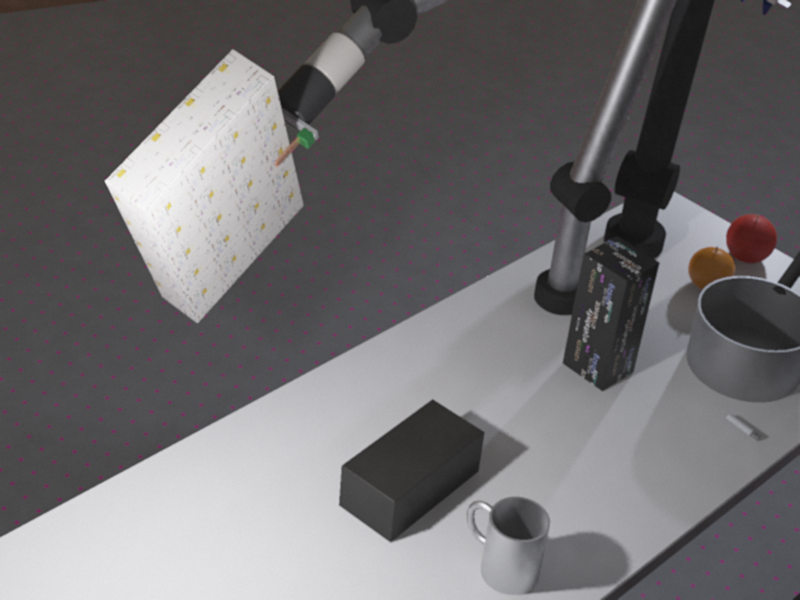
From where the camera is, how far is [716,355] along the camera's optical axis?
190.7 centimetres

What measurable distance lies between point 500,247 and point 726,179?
777 mm

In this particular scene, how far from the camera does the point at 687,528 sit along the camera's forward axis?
67.96 inches

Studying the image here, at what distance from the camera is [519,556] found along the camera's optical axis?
1579mm

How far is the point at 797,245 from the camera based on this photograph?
3.67 meters

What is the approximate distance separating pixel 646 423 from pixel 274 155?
2.100 feet

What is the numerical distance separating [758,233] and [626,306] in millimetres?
415

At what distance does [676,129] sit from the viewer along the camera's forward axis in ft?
6.77

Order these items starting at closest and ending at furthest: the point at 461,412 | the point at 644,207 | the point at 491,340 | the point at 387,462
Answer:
the point at 387,462 < the point at 461,412 < the point at 491,340 < the point at 644,207

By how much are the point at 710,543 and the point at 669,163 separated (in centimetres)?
101.6

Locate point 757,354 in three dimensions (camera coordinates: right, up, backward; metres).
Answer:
(0.486, -0.074, -1.870)

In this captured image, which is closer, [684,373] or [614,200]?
[684,373]

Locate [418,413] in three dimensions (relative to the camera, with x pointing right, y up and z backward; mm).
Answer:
(24, -144, -1750)

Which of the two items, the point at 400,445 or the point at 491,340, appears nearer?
the point at 400,445

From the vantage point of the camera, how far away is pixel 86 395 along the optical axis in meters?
3.00

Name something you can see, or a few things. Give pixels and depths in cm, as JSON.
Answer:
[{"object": "mug", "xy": [507, 554], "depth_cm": 158.0}]

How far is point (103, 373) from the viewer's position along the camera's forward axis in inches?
120.53

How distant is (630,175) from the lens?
2.10 meters
